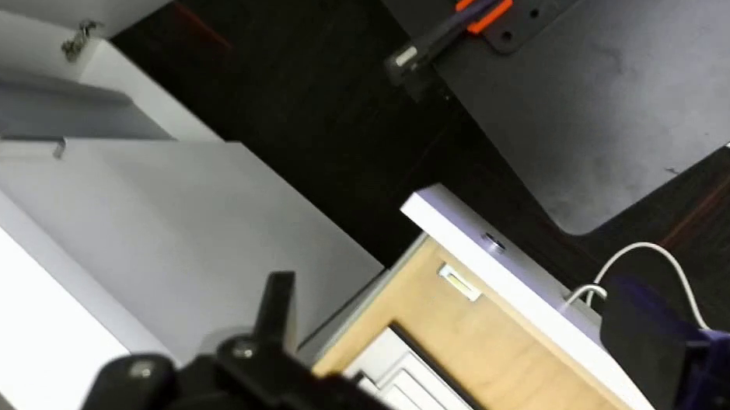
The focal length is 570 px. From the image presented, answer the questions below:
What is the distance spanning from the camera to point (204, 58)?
136.7 centimetres

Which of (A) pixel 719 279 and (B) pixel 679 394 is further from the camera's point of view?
(A) pixel 719 279

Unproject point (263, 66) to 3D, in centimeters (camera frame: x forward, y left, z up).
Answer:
(133.1, 23.8, 32.2)

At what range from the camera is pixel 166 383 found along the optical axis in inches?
4.03

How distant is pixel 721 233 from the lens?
1.152 meters

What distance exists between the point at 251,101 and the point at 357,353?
0.906m

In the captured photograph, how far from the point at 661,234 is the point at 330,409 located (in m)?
1.247

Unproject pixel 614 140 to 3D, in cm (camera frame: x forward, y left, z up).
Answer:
(45.3, -19.2, 4.9)

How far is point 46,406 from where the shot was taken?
517 mm

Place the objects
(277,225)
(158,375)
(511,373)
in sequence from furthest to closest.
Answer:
(277,225)
(511,373)
(158,375)

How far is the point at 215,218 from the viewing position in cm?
89.1

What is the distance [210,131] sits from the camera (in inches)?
51.43

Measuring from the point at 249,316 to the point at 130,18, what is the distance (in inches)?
35.88

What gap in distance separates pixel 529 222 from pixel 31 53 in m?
1.084

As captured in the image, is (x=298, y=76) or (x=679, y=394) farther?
(x=298, y=76)

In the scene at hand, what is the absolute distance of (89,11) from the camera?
1.185 m

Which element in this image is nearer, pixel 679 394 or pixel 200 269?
pixel 679 394

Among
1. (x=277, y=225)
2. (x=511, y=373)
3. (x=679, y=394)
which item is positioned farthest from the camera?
(x=277, y=225)

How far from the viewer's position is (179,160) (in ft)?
3.271

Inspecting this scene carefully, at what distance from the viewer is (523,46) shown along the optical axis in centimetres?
46.0

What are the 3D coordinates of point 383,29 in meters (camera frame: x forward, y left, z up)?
(1.256, -0.039, 0.379)

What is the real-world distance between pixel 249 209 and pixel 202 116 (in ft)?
1.505

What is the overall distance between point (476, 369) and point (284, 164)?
864 millimetres
